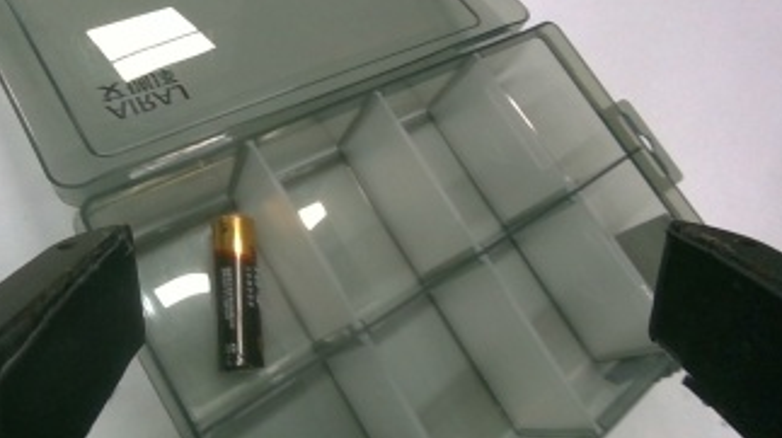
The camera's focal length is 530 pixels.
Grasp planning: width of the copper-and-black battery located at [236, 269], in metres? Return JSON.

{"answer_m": 0.013}

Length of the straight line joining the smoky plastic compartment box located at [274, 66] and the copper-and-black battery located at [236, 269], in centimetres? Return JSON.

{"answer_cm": 9.1}

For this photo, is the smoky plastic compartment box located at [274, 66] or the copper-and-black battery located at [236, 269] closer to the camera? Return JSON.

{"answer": "copper-and-black battery"}

